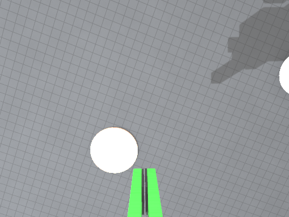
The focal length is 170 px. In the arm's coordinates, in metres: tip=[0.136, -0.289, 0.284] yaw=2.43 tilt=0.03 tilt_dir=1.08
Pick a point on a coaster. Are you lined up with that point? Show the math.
Coaster: pixel (114, 150)
Where the gripper would land: (143, 120)
Gap right in the image ≈ -0.061 m
Gap up in the image ≈ -0.062 m
Image right, in the arm's axes = (cos(yaw), sin(yaw)) = (cos(2.43), sin(2.43)) = (-0.757, 0.653)
Image up, in the arm's axes = (-sin(yaw), cos(yaw)) = (-0.653, -0.757)
Move = gap right * image right + gap up * image up = -0.061 * (-0.757, 0.653) + (-0.062) * (-0.653, -0.757) = (0.087, 0.007) m
Target = tip + move = (0.136, -0.289) + (0.087, 0.007) = (0.223, -0.282) m
Distance to move = sqrt(0.087^2 + 0.007^2) = 0.087 m
Lined up (within 0.02 m)? 0.087 >= 0.02, so no
